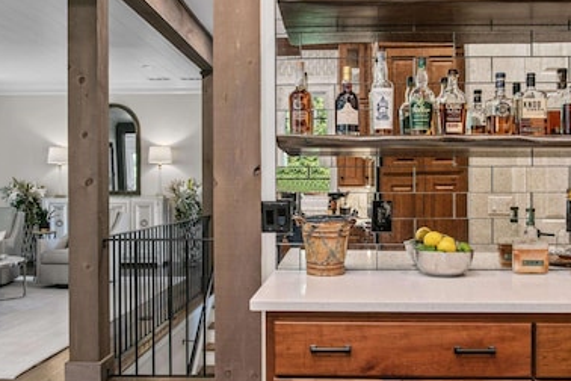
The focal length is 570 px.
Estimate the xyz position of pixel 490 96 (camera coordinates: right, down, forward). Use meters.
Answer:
(0.81, -0.37, 2.19)

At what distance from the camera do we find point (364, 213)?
2233 millimetres

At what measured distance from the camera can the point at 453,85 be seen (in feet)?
6.67

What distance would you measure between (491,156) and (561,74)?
0.39 metres

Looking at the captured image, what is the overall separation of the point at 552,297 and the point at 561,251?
0.61 meters

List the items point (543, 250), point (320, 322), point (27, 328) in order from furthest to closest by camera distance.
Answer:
point (27, 328) > point (543, 250) > point (320, 322)

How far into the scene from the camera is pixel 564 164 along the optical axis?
7.09 feet

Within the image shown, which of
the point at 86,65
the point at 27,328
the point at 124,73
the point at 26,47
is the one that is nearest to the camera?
the point at 86,65

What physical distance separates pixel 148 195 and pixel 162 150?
2.54 feet

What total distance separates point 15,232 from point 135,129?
233 cm

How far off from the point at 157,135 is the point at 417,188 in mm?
7371

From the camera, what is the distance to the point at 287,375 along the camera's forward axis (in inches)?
64.0

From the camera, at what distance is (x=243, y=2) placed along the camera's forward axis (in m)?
2.20

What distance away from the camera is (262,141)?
7.34ft

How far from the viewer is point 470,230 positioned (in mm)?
2196

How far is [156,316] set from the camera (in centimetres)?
531

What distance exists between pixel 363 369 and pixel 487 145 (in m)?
0.90

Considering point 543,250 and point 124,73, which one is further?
point 124,73

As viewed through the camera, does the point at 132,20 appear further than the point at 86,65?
Yes

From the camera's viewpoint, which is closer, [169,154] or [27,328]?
[27,328]

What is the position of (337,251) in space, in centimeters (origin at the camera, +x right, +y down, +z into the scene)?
(19, 22, 204)

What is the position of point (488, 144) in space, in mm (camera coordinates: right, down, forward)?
(711, -161, 1928)

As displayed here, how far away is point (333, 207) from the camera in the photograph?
7.37ft
